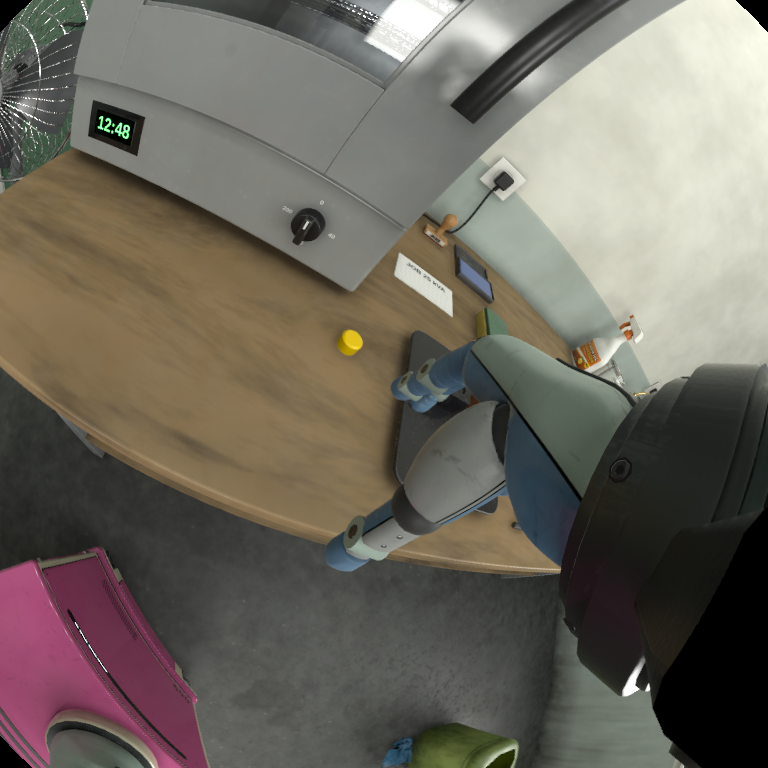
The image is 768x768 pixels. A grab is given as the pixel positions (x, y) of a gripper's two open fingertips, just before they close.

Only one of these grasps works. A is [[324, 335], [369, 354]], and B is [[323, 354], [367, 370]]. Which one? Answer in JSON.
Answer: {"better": "A", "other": "misses"}

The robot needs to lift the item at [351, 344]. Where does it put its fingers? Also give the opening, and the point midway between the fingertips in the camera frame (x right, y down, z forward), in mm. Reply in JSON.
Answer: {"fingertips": [[332, 330], [362, 359]], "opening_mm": 47, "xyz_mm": [-41, -44, 351]}

